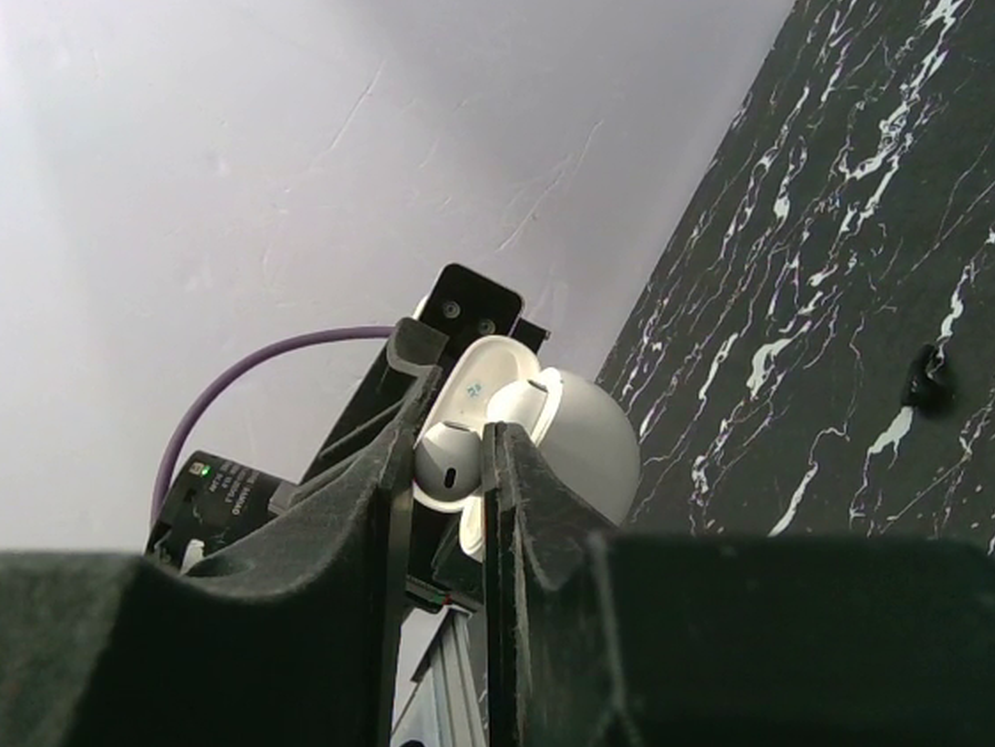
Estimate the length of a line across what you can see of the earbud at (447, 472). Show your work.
Real span ≈ 1.5 cm
Opposite edges: (447, 421), (447, 501)
Apparent span = 501 − 421 = 80 px
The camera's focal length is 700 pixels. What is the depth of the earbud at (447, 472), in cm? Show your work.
Distance = focal length × real span ÷ apparent span = 700 × 1.5 ÷ 80 = 13.1 cm
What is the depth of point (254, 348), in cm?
67.7
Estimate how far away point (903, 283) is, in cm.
35.6
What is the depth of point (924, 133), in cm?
39.5
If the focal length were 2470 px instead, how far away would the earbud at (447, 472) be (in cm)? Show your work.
Distance = focal length × real span ÷ apparent span = 2470 × 1.5 ÷ 80 = 46.3 cm
